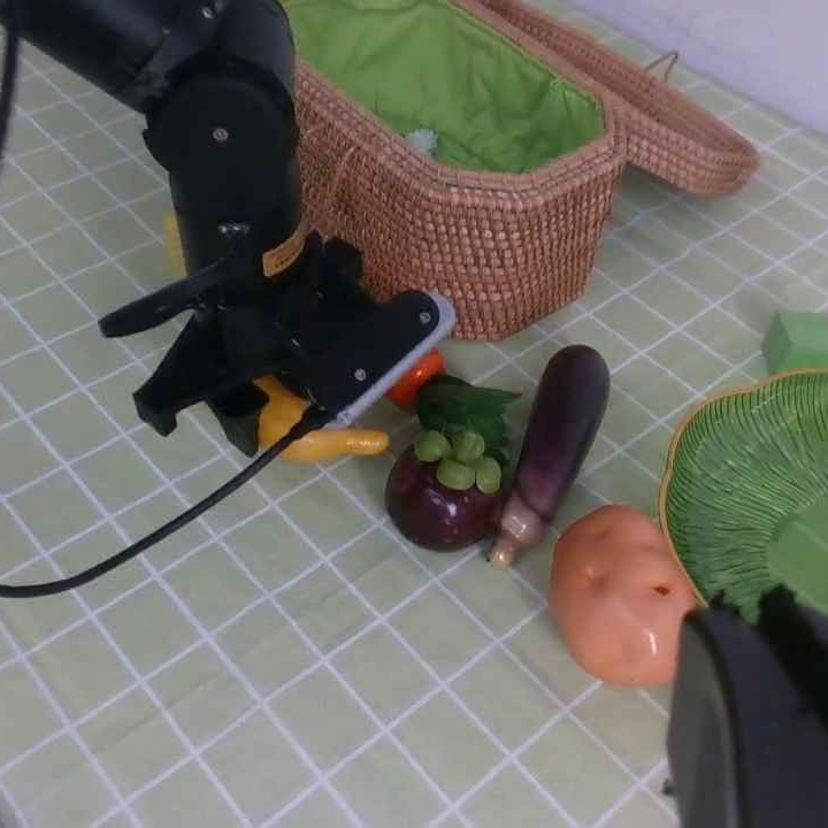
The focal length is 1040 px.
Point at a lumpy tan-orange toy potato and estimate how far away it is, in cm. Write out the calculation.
Location: (622, 599)
Edge pixels: (563, 635), (680, 568)
Size in pixels = √((680 − 563)² + (635 − 568)²) = 135 px
Real size ≈ 6.6 cm
Distance from the camera = focal length × real size / size in pixels = 1040 × 6.6 / 135 = 50.8 cm
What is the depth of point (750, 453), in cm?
62.6
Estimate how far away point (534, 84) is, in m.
0.72
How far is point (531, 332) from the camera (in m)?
0.71
